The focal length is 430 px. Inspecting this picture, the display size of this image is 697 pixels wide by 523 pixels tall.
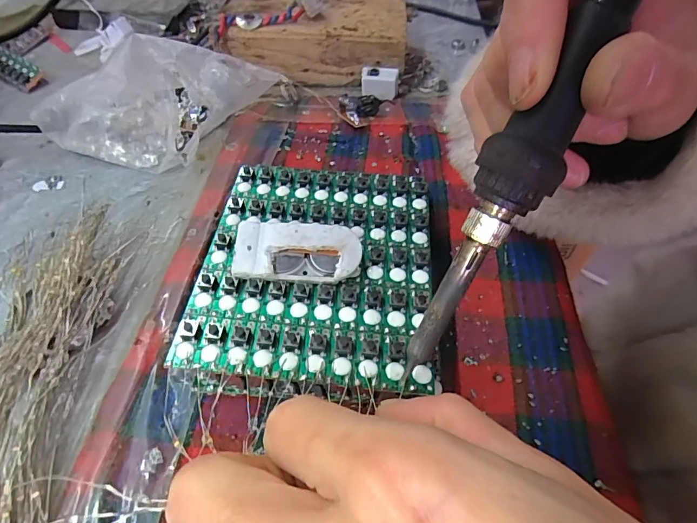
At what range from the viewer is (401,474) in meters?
0.073

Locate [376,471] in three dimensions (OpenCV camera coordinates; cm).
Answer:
(0.5, 3.6, 7.4)

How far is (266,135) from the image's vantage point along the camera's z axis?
0.940 feet

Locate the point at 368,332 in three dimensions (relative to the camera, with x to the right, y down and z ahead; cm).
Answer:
(0.8, 2.7, 16.3)

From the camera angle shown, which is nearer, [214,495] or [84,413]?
[214,495]

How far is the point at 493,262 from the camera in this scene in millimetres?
221

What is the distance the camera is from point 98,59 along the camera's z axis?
354 mm

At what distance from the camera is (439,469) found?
0.073 metres

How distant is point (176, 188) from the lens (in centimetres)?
25.8

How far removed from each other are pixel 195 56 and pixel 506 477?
0.891 feet

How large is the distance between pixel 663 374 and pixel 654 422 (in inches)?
1.42

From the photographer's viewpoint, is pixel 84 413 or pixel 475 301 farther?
pixel 475 301

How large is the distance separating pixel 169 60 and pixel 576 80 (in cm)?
22.8

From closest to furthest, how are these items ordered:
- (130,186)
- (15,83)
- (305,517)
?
(305,517), (130,186), (15,83)

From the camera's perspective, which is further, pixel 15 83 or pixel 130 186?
pixel 15 83

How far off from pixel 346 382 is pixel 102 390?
10.6cm

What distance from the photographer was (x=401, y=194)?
210 millimetres

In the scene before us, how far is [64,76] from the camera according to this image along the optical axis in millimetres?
341

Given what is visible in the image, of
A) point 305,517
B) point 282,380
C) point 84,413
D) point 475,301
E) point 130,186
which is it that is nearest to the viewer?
point 305,517

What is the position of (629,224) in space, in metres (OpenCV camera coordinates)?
(0.114, -0.015, 0.174)

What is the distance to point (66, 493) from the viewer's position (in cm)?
14.9

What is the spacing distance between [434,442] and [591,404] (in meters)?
0.130

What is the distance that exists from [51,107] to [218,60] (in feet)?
0.370
